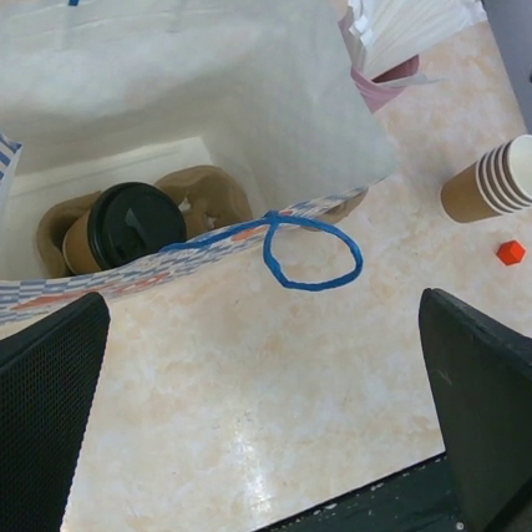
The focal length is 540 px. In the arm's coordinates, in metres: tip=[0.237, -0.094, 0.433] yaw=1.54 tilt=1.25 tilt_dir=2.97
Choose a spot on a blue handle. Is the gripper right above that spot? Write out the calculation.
Blue handle: at (274, 219)
Spot straight below the gripper: (85, 391)
Gap right in the picture ≈ 0.069 m
Gap up in the picture ≈ 0.087 m
Picture right, in the arm's axes = (cos(yaw), sin(yaw)) = (cos(1.54), sin(1.54)) = (0.031, 1.000)
Picture up, in the arm's axes = (-sin(yaw), cos(yaw)) = (-1.000, 0.031)
Move = gap right · picture right + gap up · picture up = 0.069 · (0.031, 1.000) + 0.087 · (-1.000, 0.031) = (-0.085, 0.072) m
Goal = tip + move = (0.237, -0.094) + (-0.085, 0.072) = (0.152, -0.022) m
Distance to move = √((-0.085)² + 0.072²) = 0.111 m
Lined up (within 0.02 m)? 0.111 ≥ 0.02, so no
